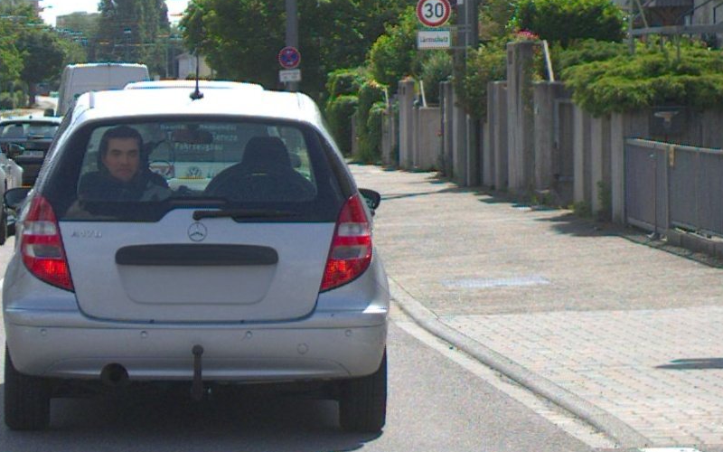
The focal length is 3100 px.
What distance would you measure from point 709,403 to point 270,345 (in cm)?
332

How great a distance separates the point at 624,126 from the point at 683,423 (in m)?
23.1

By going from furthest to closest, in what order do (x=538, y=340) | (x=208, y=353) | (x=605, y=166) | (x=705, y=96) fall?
(x=605, y=166) → (x=705, y=96) → (x=538, y=340) → (x=208, y=353)

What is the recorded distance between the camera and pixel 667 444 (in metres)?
14.1

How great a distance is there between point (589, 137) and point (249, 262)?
3032 centimetres

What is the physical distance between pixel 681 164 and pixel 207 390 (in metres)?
20.4

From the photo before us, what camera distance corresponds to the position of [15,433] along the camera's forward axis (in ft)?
46.7

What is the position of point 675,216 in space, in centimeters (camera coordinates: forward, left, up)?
(3375, -340, 10)

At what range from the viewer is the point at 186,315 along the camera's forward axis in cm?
1327

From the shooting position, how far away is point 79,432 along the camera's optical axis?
14.2m

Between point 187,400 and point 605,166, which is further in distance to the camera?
point 605,166

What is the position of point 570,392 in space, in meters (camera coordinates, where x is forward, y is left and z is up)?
(16.44, -1.10, -0.87)

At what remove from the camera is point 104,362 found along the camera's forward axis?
13.2 meters

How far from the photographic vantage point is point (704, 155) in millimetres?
31469

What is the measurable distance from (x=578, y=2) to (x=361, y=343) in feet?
137

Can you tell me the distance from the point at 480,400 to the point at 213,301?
3224 mm

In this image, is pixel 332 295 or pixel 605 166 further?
pixel 605 166

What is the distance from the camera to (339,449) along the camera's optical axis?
1369cm

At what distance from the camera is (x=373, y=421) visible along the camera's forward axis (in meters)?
13.7

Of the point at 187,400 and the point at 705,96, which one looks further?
the point at 705,96

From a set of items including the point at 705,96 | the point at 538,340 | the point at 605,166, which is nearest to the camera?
the point at 538,340

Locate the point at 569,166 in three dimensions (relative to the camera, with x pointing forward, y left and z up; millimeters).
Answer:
(44689, -2989, 841)

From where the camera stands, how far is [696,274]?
87.6 feet
